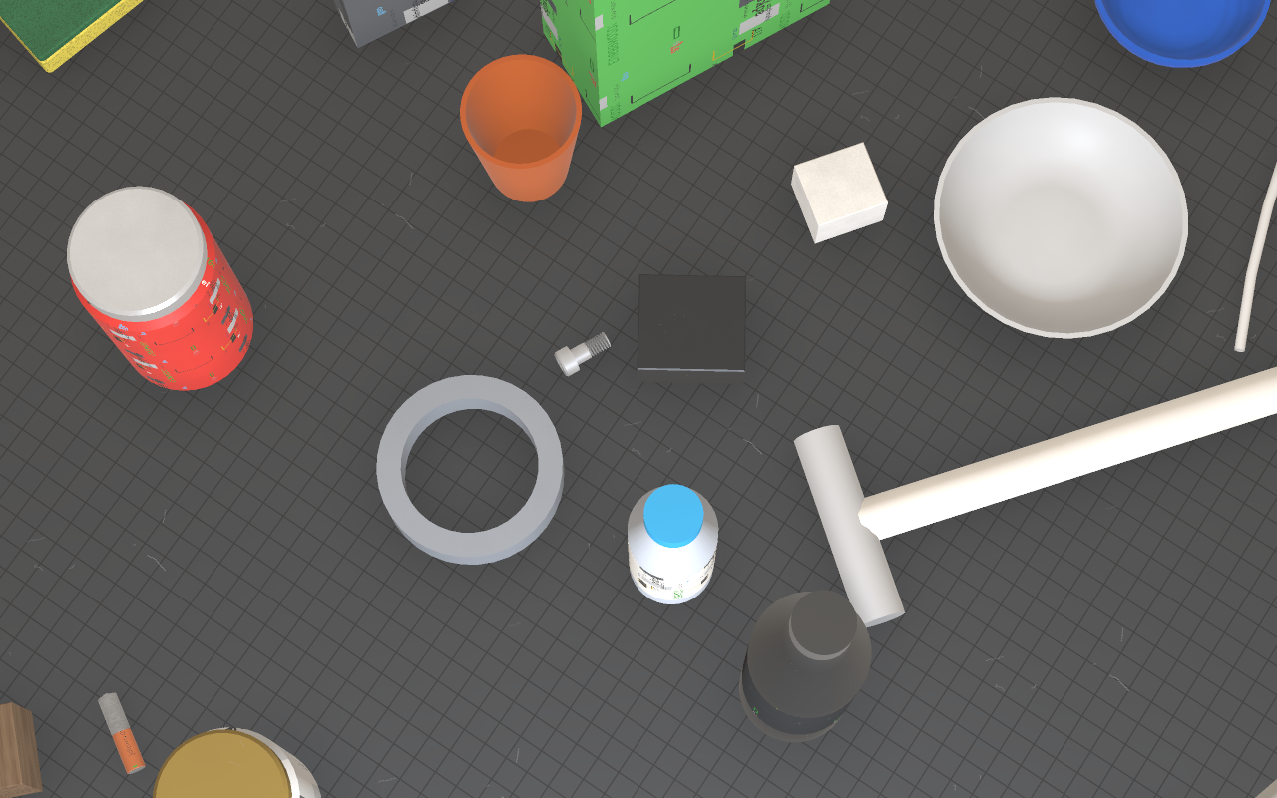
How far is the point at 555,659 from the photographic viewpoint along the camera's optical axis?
4.246ft

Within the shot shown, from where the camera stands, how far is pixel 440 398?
130.6 cm

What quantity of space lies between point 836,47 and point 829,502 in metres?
0.279

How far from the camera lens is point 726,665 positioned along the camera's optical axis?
4.242ft

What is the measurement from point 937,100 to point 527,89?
0.242 metres

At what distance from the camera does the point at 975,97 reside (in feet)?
4.509

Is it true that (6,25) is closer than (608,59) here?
No

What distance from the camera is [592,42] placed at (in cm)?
125.8

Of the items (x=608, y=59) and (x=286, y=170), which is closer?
(x=608, y=59)

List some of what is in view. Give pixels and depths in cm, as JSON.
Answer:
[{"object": "bottle", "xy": [804, 665], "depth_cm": 110.3}]

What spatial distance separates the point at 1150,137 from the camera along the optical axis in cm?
132.9

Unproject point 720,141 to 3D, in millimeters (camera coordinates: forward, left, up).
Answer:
(1368, -48, 150)

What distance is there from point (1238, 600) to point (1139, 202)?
0.761ft

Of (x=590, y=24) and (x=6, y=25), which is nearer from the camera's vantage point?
(x=590, y=24)

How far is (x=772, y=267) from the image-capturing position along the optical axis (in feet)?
4.427

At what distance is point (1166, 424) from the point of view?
129.9 centimetres

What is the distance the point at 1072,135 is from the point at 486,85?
1.106 ft

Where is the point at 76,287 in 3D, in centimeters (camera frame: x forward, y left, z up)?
(121.4, 29.0, 5.7)
